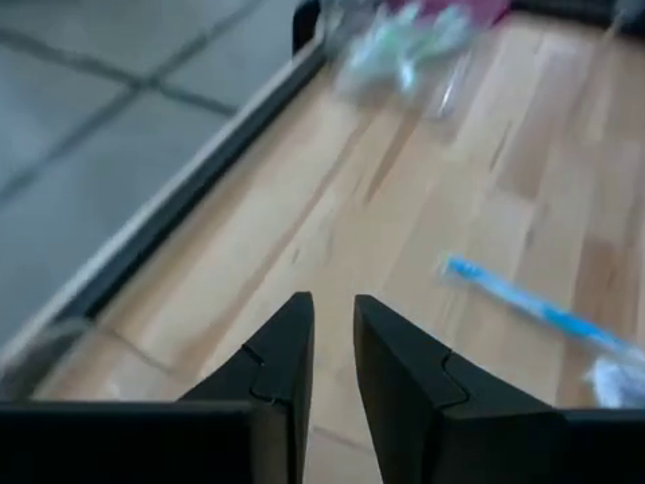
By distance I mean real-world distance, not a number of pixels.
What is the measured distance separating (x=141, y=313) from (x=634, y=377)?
34.0 centimetres

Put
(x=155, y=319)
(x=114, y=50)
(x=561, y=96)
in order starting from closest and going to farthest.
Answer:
(x=155, y=319) → (x=561, y=96) → (x=114, y=50)

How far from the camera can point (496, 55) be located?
58.2 cm

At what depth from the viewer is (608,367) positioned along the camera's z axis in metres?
0.290

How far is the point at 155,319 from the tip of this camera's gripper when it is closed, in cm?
25.4

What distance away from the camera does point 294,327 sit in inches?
3.33

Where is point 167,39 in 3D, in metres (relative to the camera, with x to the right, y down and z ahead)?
(-0.890, -1.156, 2.427)

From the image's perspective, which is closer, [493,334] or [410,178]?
[493,334]

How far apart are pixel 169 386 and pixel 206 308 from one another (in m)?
0.064

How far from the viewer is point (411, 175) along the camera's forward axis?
43.6 centimetres

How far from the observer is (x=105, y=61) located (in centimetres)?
227.8

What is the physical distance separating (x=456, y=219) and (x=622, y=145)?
0.223m

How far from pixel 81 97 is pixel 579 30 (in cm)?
215.5

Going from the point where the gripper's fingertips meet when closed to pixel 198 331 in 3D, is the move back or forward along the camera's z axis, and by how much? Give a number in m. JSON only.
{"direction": "forward", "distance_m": 0.210}

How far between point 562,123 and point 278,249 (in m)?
0.355

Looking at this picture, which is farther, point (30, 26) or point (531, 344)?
point (30, 26)

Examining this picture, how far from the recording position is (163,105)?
204.4 centimetres

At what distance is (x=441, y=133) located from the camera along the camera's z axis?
47.9 centimetres

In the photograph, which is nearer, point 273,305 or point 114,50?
point 273,305

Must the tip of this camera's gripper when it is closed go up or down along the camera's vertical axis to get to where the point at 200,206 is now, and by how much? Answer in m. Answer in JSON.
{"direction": "up", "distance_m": 0.053}

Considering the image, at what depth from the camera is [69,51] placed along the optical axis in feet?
7.640

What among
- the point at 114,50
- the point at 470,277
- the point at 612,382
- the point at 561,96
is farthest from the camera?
the point at 114,50

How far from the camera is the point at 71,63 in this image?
2.252 m

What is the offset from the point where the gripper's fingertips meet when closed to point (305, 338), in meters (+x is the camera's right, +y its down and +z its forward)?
(-0.006, -0.002, -0.028)

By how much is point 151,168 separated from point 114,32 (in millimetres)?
1260

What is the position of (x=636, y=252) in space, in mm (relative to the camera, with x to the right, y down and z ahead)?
(266, 9, 385)

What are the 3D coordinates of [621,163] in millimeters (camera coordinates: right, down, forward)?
(302, -80, 457)
